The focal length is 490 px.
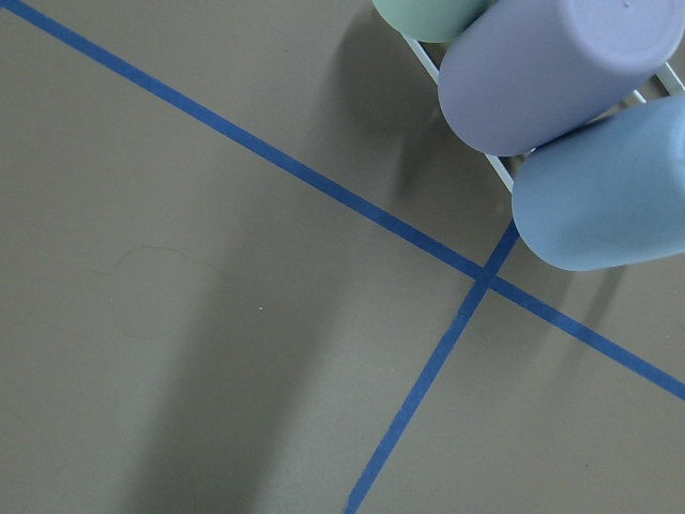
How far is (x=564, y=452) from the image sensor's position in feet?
1.12

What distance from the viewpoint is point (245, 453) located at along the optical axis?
0.35 meters

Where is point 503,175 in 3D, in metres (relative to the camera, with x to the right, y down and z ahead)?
(0.109, -0.055, 0.335)

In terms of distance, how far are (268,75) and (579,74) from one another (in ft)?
0.71

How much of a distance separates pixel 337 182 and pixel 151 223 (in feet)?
0.44

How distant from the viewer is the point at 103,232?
35.2 cm

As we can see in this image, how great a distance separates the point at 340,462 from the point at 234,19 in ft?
1.05

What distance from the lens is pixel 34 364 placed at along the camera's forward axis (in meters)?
0.35

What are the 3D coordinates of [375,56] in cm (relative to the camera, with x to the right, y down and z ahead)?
(2.3, -13.9, 34.5)

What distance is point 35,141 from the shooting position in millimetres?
354

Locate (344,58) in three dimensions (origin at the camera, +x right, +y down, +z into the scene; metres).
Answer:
(0.001, -0.138, 0.346)

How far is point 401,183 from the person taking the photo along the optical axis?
1.131ft

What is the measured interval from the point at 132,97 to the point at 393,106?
0.608ft

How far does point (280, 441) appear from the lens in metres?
0.35

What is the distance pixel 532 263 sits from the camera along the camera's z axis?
0.34 m

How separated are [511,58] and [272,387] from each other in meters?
0.26

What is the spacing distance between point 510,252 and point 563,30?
0.581 ft

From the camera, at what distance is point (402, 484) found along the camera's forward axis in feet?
1.14
